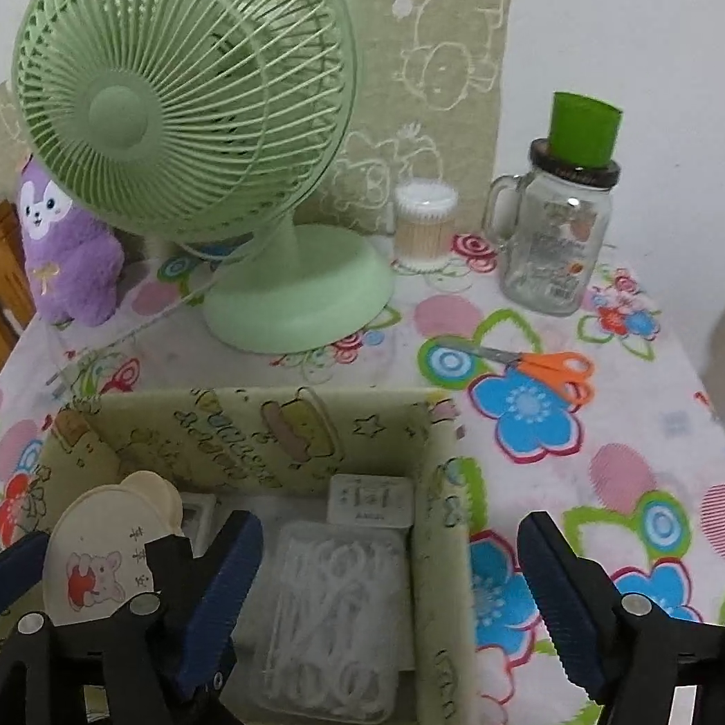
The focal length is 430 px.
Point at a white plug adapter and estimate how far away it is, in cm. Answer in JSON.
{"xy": [372, 501], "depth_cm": 19.6}
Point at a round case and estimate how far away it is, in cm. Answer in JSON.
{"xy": [95, 564], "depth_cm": 12.0}
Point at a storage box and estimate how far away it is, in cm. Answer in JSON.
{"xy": [254, 432], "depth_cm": 19.2}
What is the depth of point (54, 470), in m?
0.162
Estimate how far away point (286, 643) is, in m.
0.160
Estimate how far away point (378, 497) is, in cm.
19.7
